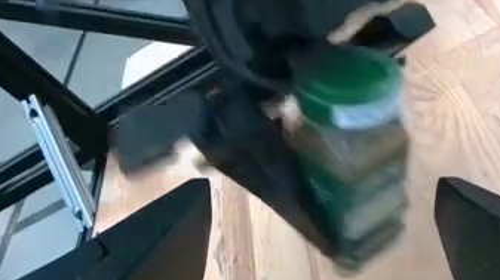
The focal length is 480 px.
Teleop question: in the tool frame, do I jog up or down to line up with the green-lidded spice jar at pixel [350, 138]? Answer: down
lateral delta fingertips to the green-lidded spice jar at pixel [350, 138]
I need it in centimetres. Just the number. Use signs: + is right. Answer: +2.0
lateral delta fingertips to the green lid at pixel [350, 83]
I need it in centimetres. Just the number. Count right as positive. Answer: +1.9
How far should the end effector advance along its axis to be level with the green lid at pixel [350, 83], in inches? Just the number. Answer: 3.5
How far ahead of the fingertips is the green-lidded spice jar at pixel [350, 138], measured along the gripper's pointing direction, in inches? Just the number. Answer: 3.3
